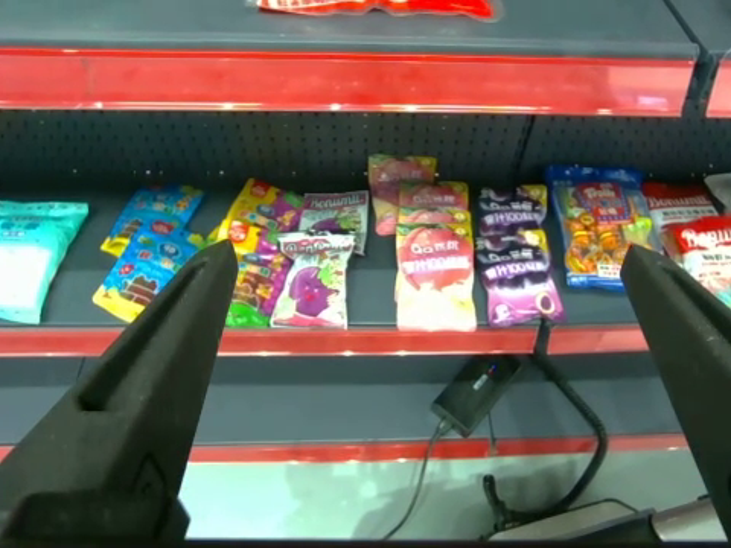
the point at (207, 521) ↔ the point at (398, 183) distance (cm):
76.6
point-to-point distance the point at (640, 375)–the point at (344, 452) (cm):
66.2
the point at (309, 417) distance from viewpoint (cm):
101.4
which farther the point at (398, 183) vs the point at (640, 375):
point at (640, 375)
